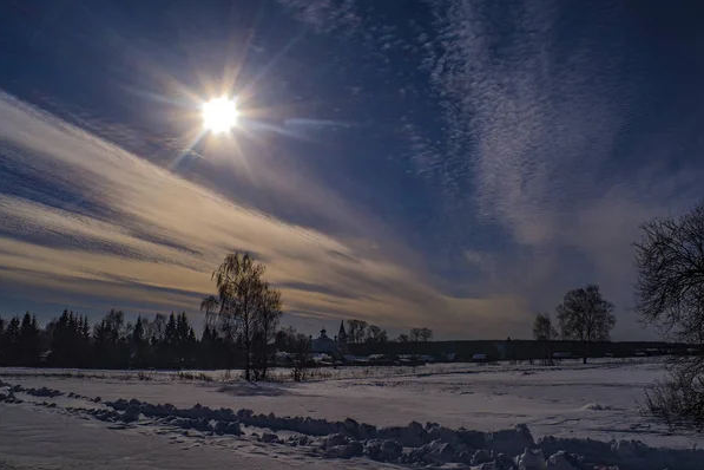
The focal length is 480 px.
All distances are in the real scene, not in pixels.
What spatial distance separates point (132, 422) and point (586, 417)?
45.5ft

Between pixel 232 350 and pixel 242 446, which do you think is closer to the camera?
pixel 242 446

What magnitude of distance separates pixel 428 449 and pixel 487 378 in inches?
1310

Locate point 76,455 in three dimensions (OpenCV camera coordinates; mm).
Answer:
(-5618, 4486, 9856)

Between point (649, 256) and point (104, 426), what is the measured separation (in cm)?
1729

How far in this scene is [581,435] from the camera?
11.6 meters

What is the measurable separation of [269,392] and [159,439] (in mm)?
17173

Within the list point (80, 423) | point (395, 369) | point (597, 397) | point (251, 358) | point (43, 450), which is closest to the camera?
point (43, 450)

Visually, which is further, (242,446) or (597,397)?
(597,397)

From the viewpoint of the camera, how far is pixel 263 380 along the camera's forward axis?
41510 millimetres

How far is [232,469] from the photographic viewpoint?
872 centimetres

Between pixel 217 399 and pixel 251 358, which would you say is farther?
pixel 251 358

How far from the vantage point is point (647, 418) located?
14.7 metres

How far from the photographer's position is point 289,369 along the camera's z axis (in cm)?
7366

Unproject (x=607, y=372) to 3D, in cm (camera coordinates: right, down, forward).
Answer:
(2334, 1257, 4424)

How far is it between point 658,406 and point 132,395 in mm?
22492

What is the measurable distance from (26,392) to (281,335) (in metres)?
34.6

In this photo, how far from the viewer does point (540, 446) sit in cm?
975

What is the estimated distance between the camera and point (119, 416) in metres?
15.4

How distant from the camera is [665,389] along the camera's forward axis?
620 inches

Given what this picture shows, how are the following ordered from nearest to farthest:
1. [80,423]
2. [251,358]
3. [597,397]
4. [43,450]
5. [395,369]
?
1. [43,450]
2. [80,423]
3. [597,397]
4. [251,358]
5. [395,369]

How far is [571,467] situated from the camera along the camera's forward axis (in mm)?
8079

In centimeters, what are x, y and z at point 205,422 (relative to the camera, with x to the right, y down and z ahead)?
(-421, 539, 1394)
